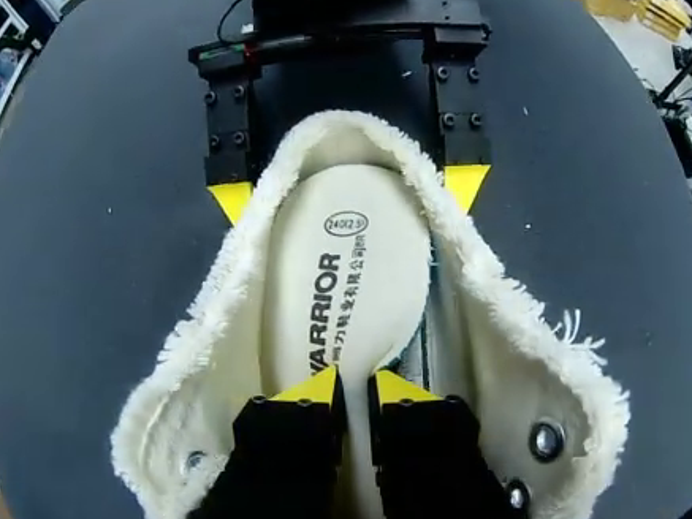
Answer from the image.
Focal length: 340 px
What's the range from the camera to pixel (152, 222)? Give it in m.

approx. 0.171m

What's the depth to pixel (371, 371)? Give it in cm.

approx. 10.4cm

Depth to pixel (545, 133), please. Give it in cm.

approx. 16.1cm

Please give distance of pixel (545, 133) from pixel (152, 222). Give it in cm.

approx. 23.5cm

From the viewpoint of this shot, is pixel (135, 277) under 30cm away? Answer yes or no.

yes

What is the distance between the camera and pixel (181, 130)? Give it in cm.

approx. 18.4cm

